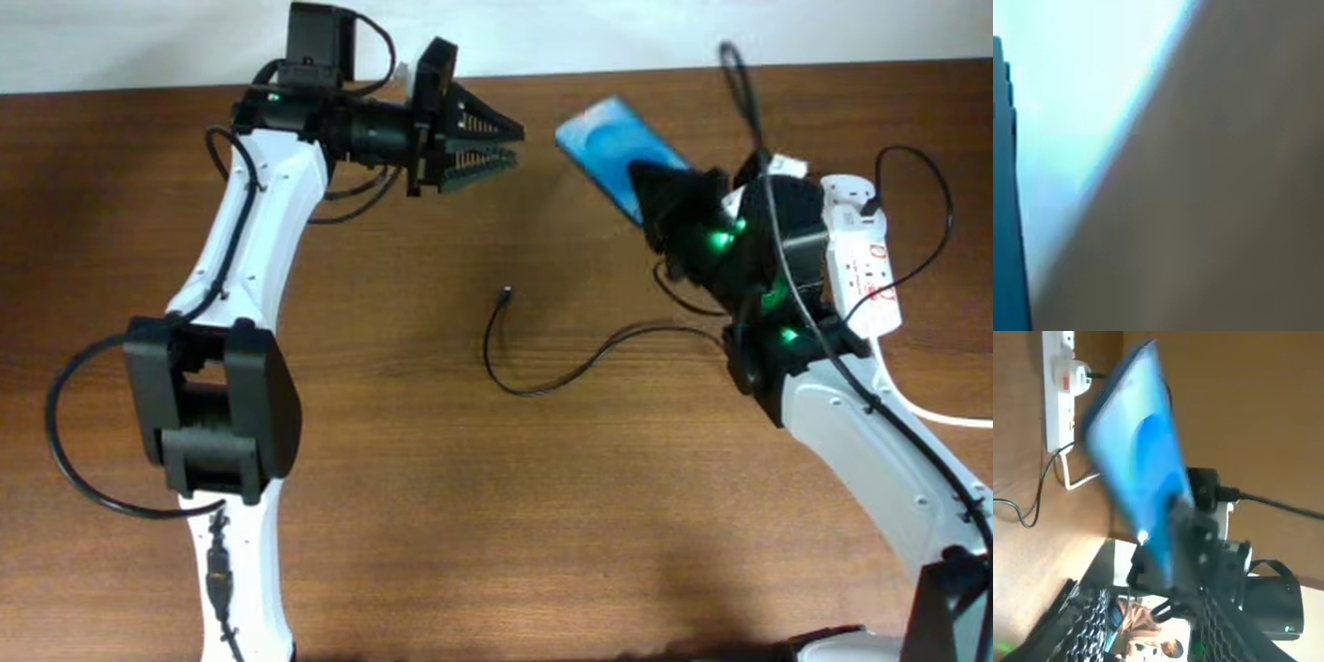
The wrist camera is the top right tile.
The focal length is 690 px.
From the look of it, the surface at (1198, 182) is 459mm from the camera.
The surface at (1175, 117) sits 483mm from the camera.
The estimated distance from the surface at (1259, 3) to the surface at (1143, 45) is 107mm.
The range from the camera to the surface at (1259, 3) is 411mm.
Between the surface at (1143, 45) and the surface at (1055, 256), the one lying at greater depth is the surface at (1055, 256).
From where the picture was taken, the surface at (1097, 279) is about 578mm away.
